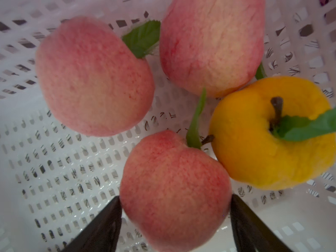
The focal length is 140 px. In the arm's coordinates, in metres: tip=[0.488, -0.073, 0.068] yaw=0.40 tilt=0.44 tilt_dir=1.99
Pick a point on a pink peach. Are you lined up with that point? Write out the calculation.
Pink peach: at (173, 185)
Where the gripper would land: (176, 204)
Error right in the picture ≈ -0.001 m
Error up in the picture ≈ 0.020 m
Picture right, in the arm's axes = (cos(yaw), sin(yaw)) = (cos(0.40), sin(0.40)) = (0.921, 0.389)
Picture up, in the arm's axes = (-sin(yaw), cos(yaw)) = (-0.389, 0.921)
Move = error right · picture right + error up · picture up = -0.001 · (0.921, 0.389) + 0.020 · (-0.389, 0.921) = (-0.009, 0.018) m
Goal = tip + move = (0.488, -0.073) + (-0.009, 0.018) = (0.479, -0.055) m
Distance to move = √((-0.009)² + 0.018²) = 0.02012 m
Lined up (within 0.02 m)? 0.02012 ≥ 0.02, so no
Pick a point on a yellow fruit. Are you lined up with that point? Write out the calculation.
Yellow fruit: at (272, 142)
Where the gripper would land: (176, 204)
Error right in the picture ≈ 0.053 m
Error up in the picture ≈ 0.041 m
Picture right, in the arm's axes = (cos(yaw), sin(yaw)) = (cos(0.40), sin(0.40)) = (0.921, 0.389)
Picture up, in the arm's axes = (-sin(yaw), cos(yaw)) = (-0.389, 0.921)
Move = error right · picture right + error up · picture up = 0.053 · (0.921, 0.389) + 0.041 · (-0.389, 0.921) = (0.033, 0.058) m
Goal = tip + move = (0.488, -0.073) + (0.033, 0.058) = (0.521, -0.015) m
Distance to move = √(0.033² + 0.058²) = 0.067 m
Lined up (within 0.02 m)? 0.067 ≥ 0.02, so no
